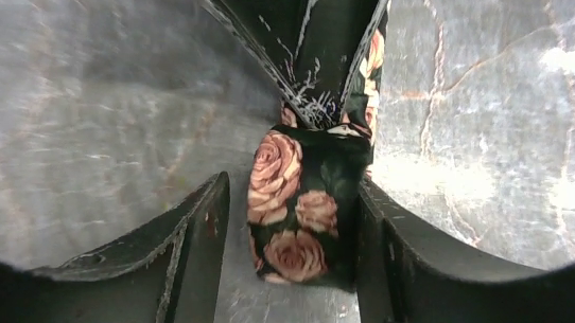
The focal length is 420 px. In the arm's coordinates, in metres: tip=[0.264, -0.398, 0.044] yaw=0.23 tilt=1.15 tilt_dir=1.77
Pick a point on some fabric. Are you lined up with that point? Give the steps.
Fabric: pixel (309, 172)
Where the gripper would land if lowered vertically: (288, 182)
Gap right in the picture ~ 0.007 m
Gap up in the picture ~ 0.003 m
Picture right, in the arm's axes = (cos(yaw), sin(yaw)) = (cos(0.23), sin(0.23)) = (0.974, 0.228)
Picture up, in the arm's axes = (-sin(yaw), cos(yaw)) = (-0.228, 0.974)
Move = gap right * picture right + gap up * picture up = 0.007 * (0.974, 0.228) + 0.003 * (-0.228, 0.974) = (0.006, 0.005) m
New position = tip + move = (0.264, -0.398) + (0.006, 0.005) = (0.270, -0.393) m
Length of the move = sqrt(0.006**2 + 0.005**2) = 0.008 m
Lined up (within 0.02 m)? 0.008 < 0.02, so yes
